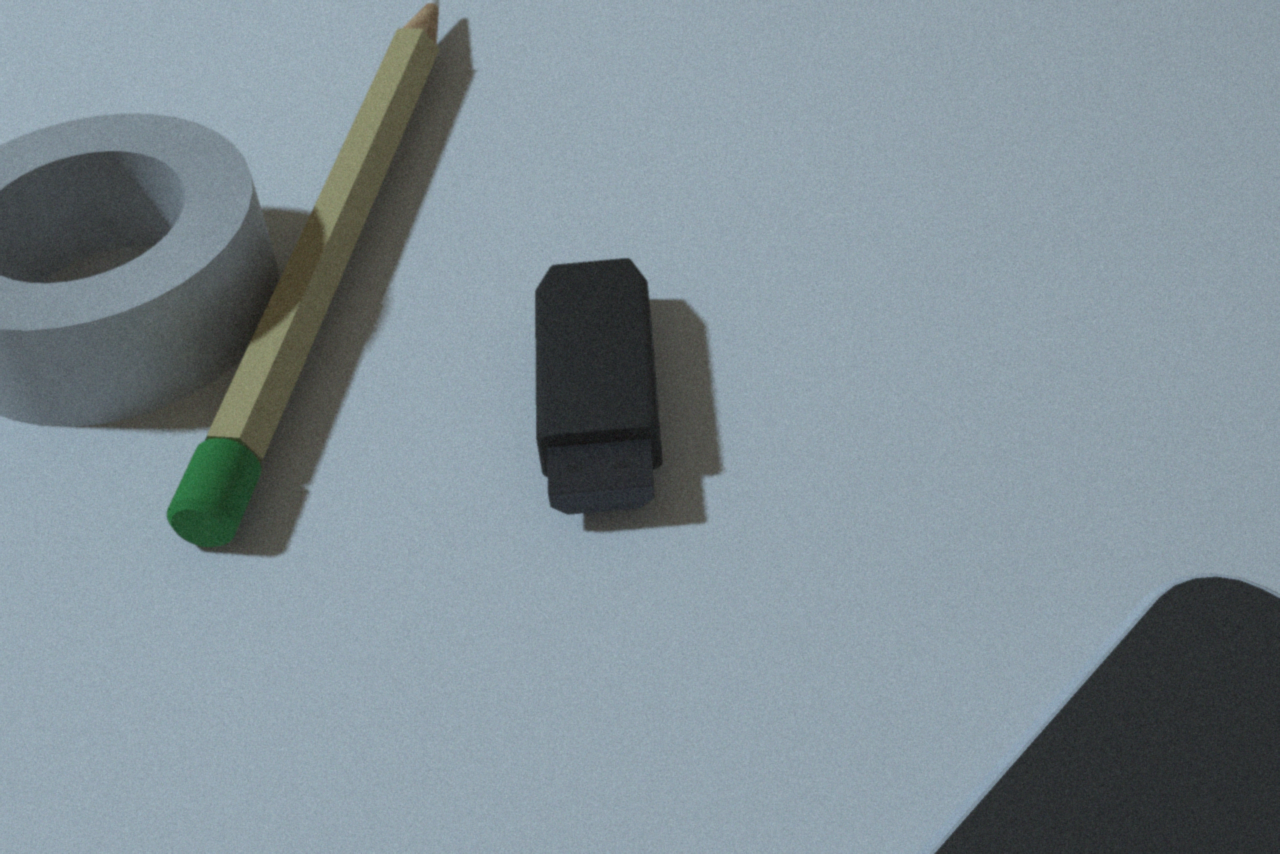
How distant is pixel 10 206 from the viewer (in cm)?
27.4

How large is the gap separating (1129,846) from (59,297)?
0.530ft

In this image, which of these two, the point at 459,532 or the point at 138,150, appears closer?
the point at 459,532

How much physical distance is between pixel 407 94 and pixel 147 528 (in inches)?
3.80

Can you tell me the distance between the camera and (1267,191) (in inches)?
10.89

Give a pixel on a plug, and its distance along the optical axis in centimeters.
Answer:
[596,387], 24.4 centimeters

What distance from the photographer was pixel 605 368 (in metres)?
0.246

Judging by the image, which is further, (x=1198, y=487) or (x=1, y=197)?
(x=1, y=197)

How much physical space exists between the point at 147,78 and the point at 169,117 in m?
0.049

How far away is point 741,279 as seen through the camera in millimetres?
272

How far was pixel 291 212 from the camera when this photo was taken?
293mm

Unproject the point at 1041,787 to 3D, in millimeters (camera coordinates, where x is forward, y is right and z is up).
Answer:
(194, 44, -40)

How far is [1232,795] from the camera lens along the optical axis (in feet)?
0.627

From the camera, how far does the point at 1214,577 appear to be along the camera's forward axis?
213mm

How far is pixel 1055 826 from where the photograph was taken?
0.624 feet

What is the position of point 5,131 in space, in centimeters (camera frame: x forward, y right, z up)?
(31.7, -11.4, 5.3)

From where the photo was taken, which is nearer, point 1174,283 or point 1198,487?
point 1198,487
